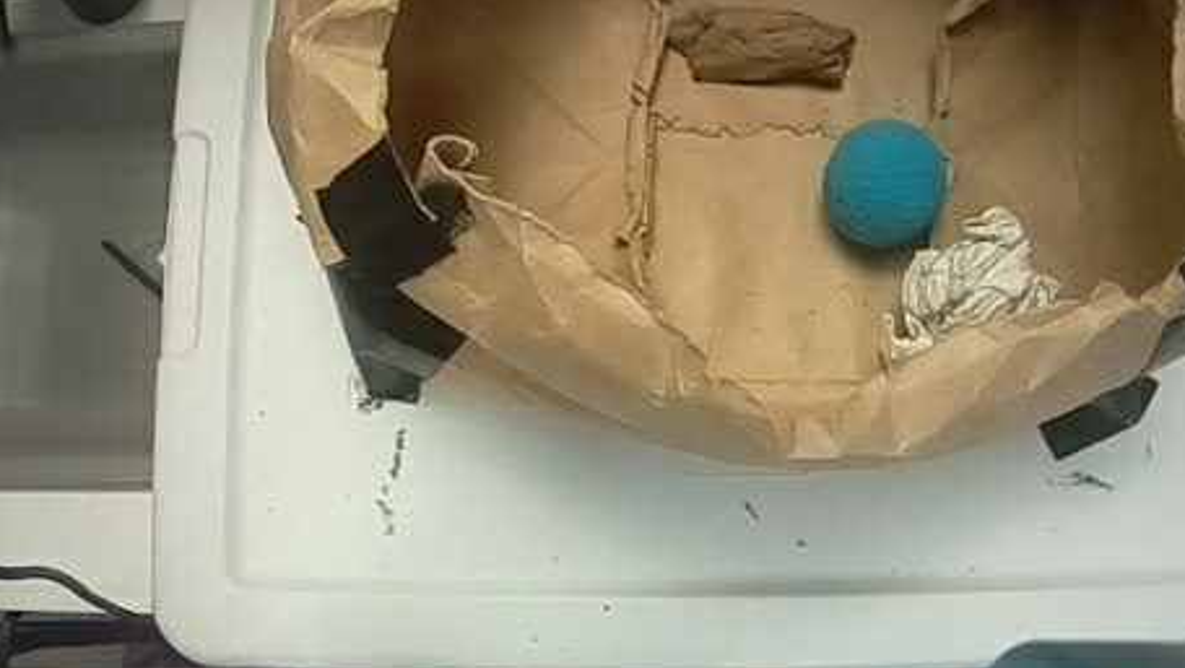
I'm trying to figure out the layout here. Is the crumpled white paper wad on the left or the right of the brown wood chunk in the photo? Right.
Quick one: in the image, is the rolled-down brown paper bag at (354, 22) right of the crumpled white paper wad or left of it? Left.
Does the blue ball have a width smaller than 0.017 m? No.
